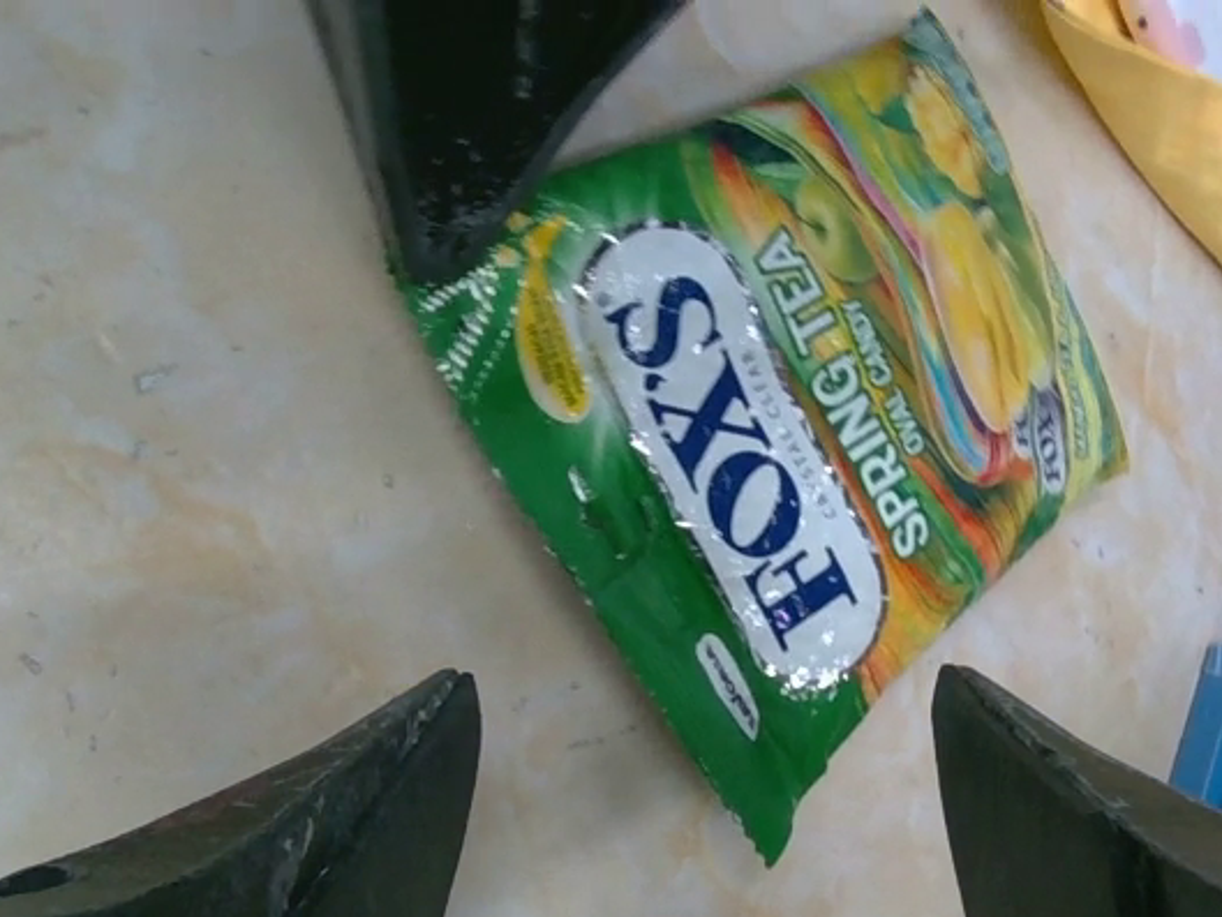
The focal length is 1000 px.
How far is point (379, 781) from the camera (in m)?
0.107
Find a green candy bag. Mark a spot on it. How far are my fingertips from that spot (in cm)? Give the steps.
Where the fingertips would meet: at (706, 699), depth ≈ 14.9 cm
Green candy bag: at (770, 368), depth ≈ 19.8 cm
Ahead = object depth - fingertip depth = 19.8 - 14.9 = 4.9 cm
Right of the fingertips ≈ 1.1 cm
Down from the fingertips ≈ -5.9 cm
Total distance = sqrt(ahead^2 + right^2 + down^2) = sqrt(4.9^2 + 1.1^2 + (-5.9)^2) = 7.7 cm
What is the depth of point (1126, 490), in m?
0.308
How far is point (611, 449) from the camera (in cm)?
18.7
